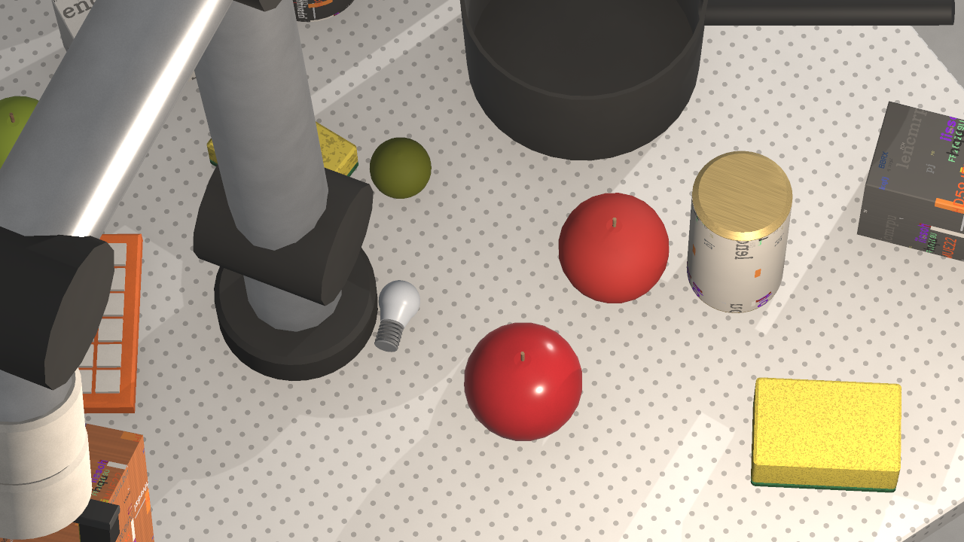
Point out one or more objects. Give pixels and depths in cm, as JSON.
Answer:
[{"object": "can", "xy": [738, 231], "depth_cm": 232.1}, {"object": "sponge", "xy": [826, 434], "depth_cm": 234.6}]

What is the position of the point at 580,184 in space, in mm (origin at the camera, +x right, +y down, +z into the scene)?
(68, -61, 2474)

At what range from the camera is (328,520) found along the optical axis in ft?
7.780

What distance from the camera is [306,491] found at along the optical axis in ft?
7.810

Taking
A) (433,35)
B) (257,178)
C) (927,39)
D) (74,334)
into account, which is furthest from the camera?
(927,39)

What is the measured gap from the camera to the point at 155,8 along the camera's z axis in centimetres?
188.8

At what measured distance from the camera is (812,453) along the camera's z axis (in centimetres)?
234.0

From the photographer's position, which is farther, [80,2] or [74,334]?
[80,2]

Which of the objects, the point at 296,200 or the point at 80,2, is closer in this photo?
the point at 296,200

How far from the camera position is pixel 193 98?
2510mm

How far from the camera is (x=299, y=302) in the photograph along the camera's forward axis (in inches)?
92.67

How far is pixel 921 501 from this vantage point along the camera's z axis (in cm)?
236.8

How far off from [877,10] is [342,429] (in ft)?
1.505

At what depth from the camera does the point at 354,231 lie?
2.309 metres

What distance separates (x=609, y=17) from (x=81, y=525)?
69.3cm

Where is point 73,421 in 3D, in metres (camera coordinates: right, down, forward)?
(-0.223, 0.082, 1.945)

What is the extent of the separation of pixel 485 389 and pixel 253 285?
0.168 meters

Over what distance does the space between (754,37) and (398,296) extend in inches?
12.97
